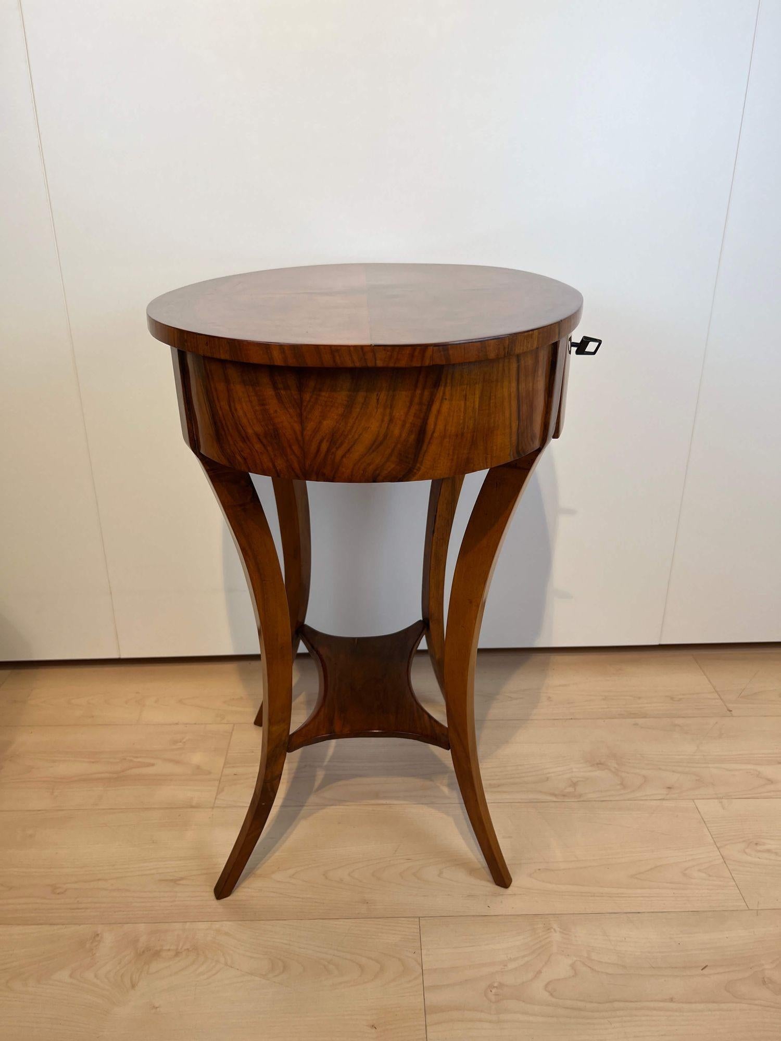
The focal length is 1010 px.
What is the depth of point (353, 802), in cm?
161.0
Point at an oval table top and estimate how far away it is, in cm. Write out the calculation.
Position in the image: (365, 313)
Edges: (147, 319), (581, 307)
Apparent size = √((581 - 147)² + (319 - 307)²) = 434 px
Real size ≈ 50.4 cm
Distance from the camera = focal length × real size / apparent size = 1010 × 50.4 / 434 = 117.3 cm
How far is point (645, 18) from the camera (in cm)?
149.5
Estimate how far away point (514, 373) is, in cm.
114.6
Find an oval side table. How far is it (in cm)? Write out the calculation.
Position in the image: (370, 424)
Edges: (225, 893), (381, 263)
Apparent size = √((381 - 225)² + (893 - 263)²) = 649 px
Real size ≈ 76.3 cm
Distance from the camera = focal length × real size / apparent size = 1010 × 76.3 / 649 = 118.7 cm
